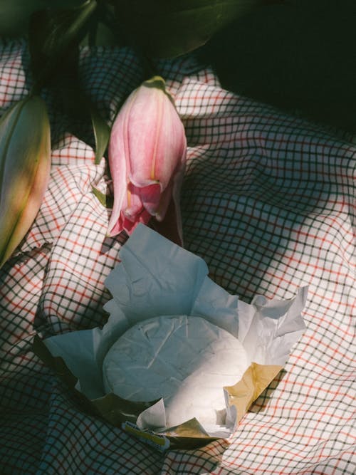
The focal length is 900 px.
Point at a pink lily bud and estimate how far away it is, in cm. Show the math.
Pixel: (147, 159)
Edges: (129, 233), (155, 76)
Size in the image = √((155 − 129)² + (233 − 76)²) = 159 px
Real size ≈ 11.1 cm
Depth = focal length × real size ÷ size in the image = 900 × 11.1 ÷ 159 = 62.8 cm
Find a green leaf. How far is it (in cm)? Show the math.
Pixel: (100, 134)
Edges: (95, 109), (99, 162)
Size in the image = √((99 − 95)² + (162 − 109)²) = 53 px
Real size ≈ 4.0 cm
Depth = focal length × real size ÷ size in the image = 900 × 4.0 ÷ 53 = 67.9 cm
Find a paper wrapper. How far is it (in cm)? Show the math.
Pixel: (172, 295)
Edges: (35, 352), (302, 320)
Size in the image = √((302 − 35)² + (352 − 320)²) = 269 px
Real size ≈ 18.0 cm
Depth = focal length × real size ÷ size in the image = 900 × 18.0 ÷ 269 = 60.2 cm
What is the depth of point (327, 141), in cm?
67.1
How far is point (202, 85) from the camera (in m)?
0.728
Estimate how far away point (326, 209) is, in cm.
66.1
